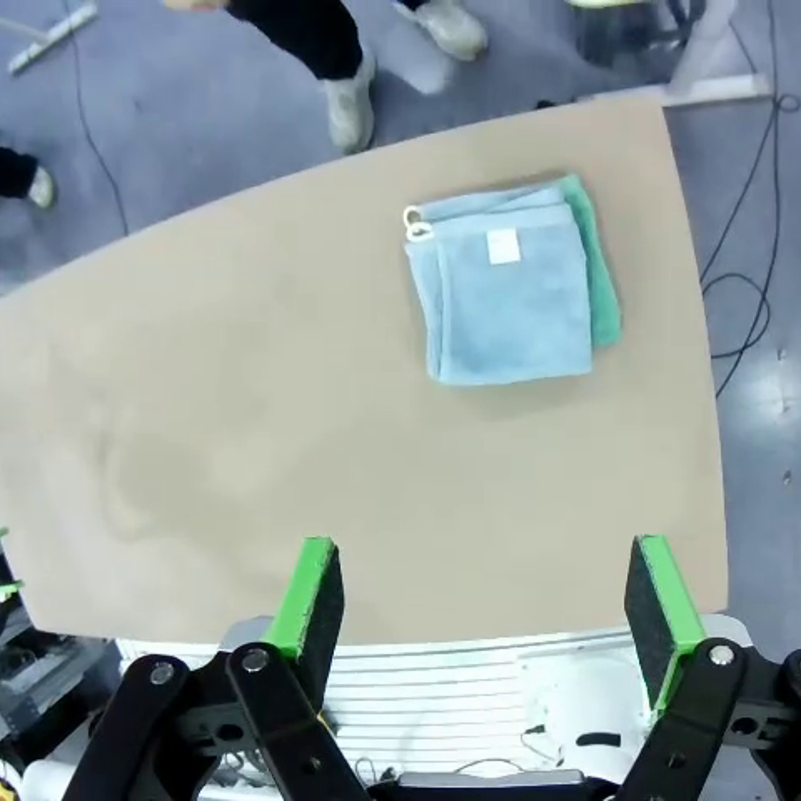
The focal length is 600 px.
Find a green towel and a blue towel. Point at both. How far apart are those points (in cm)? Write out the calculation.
Green towel: pixel (603, 296), depth ≈ 59.6 cm
Blue towel: pixel (499, 266), depth ≈ 61.4 cm
Offset across the image ≈ 11.0 cm
Depth offset = 61.4 − 59.6 = 1.8 cm
Straight-line distance = √(offset across the image² + depth offset²) = √(11.0² + 1.8²) = 11.1 cm
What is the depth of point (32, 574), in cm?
88.1
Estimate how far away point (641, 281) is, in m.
0.608
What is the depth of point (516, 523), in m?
0.687
